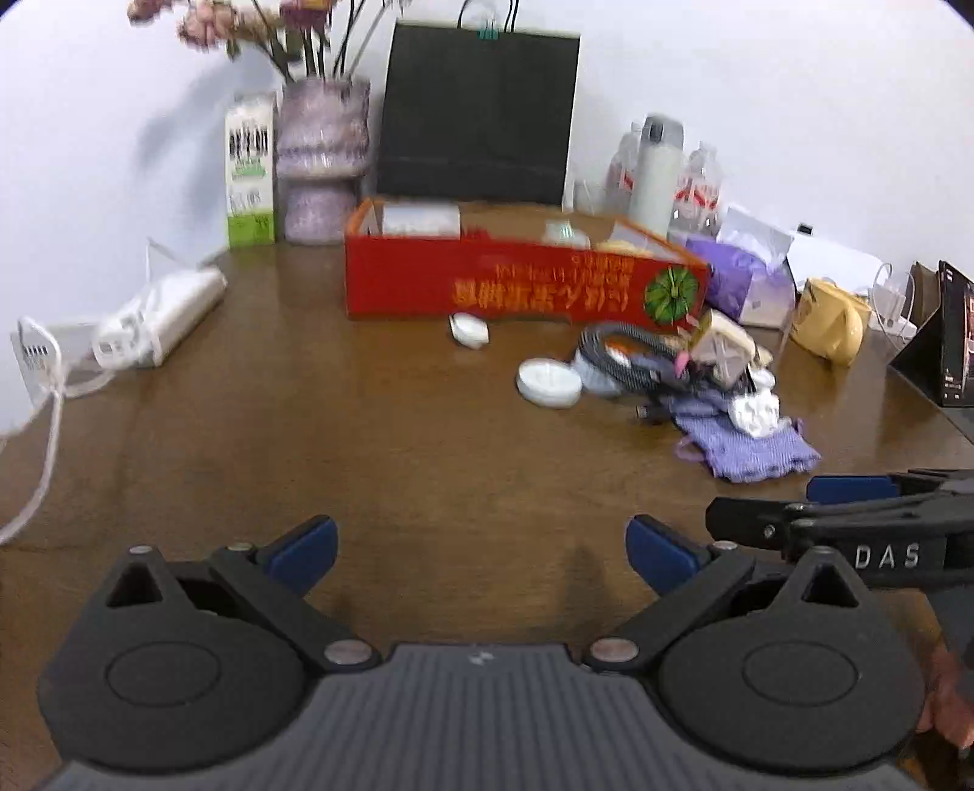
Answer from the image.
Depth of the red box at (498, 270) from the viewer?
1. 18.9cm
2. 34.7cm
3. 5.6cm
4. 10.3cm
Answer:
2
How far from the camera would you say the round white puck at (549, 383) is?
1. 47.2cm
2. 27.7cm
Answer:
2
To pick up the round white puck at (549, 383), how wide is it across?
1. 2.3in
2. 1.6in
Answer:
2
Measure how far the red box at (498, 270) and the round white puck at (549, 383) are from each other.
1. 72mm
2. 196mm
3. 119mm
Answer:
3
